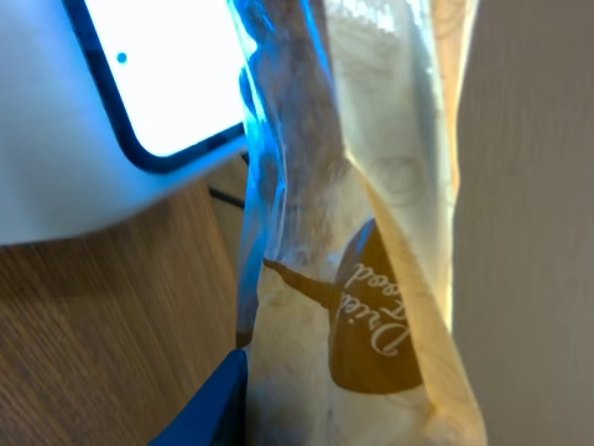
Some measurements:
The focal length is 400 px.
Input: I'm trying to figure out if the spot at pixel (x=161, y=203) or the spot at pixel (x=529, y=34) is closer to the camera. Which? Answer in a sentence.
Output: The spot at pixel (x=529, y=34) is closest.
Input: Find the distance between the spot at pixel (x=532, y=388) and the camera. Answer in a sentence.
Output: That's 13.2 inches.
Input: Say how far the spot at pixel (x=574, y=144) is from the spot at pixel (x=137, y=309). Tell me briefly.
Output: Around 10.3 inches, point to point.
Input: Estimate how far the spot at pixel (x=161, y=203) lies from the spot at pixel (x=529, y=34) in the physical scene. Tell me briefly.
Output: Roughly 8.8 inches in a straight line.
